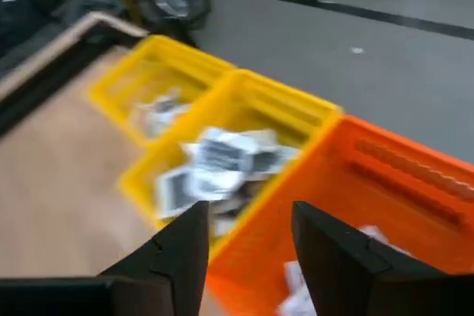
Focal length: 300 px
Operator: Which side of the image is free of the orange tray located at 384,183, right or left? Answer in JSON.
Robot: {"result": "left"}
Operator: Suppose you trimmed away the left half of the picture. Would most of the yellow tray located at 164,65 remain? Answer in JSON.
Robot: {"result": "no"}
